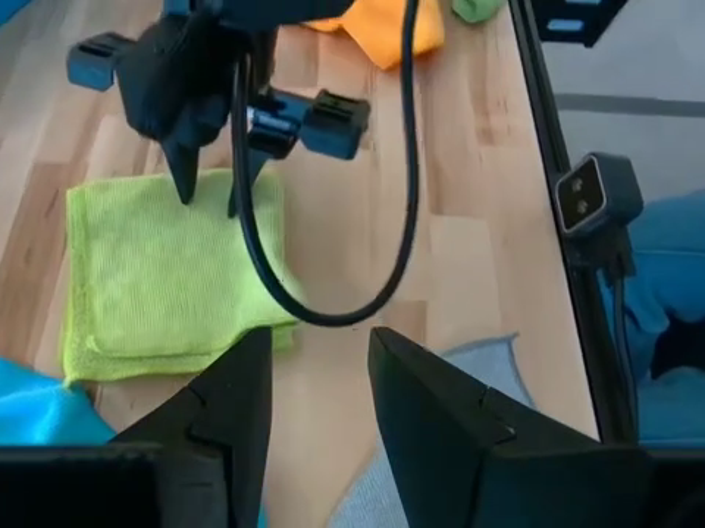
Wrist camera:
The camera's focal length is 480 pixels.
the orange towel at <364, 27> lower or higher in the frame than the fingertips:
higher
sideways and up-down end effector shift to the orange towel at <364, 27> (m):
0.058 right / 0.113 up
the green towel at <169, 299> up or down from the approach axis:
down
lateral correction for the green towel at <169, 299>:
left
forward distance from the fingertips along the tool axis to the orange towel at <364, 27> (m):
0.363
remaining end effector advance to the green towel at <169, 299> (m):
0.200
